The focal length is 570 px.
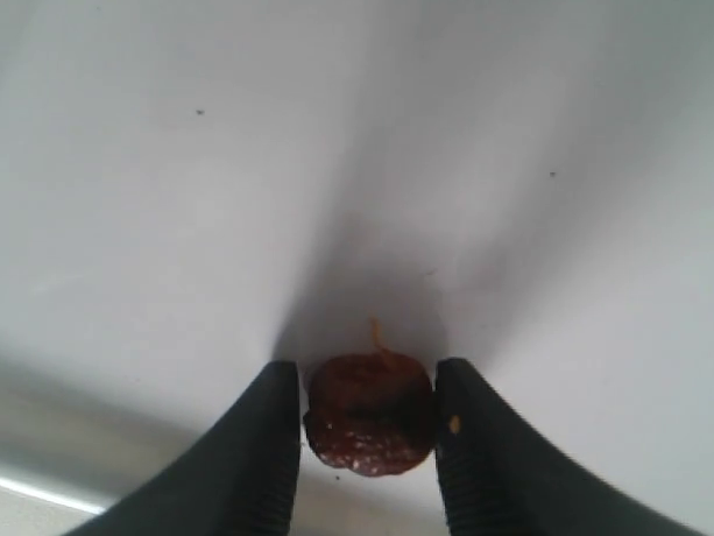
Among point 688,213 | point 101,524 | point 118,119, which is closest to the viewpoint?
point 101,524

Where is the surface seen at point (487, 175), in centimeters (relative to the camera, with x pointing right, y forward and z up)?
(2.7, 11.8, 1.9)

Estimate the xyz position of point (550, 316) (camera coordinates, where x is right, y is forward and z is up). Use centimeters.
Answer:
(4.3, 13.0, -1.1)

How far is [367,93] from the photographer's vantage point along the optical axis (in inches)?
4.30

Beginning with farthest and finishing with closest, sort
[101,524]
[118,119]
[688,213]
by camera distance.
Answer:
[688,213]
[118,119]
[101,524]

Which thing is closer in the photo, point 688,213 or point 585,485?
point 585,485

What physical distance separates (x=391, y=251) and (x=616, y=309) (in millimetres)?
55

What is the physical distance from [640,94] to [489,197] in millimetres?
37

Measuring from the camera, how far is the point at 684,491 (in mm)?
151

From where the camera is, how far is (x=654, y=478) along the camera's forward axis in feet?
0.485

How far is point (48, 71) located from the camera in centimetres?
10.1

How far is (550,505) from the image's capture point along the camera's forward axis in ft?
0.227

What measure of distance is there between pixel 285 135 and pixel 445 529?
9.9 centimetres

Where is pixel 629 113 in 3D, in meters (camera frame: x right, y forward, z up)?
(0.056, 0.118, 0.032)

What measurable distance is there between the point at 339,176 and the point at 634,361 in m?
0.083

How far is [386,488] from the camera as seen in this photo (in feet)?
0.447

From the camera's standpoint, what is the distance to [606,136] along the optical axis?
11.9 centimetres

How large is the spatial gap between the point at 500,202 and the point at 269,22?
0.189 feet

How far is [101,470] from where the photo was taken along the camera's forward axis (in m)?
0.119

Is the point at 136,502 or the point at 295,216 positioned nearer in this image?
the point at 136,502

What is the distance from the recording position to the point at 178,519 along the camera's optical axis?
2.63 inches

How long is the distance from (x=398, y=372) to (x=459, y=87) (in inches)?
2.28
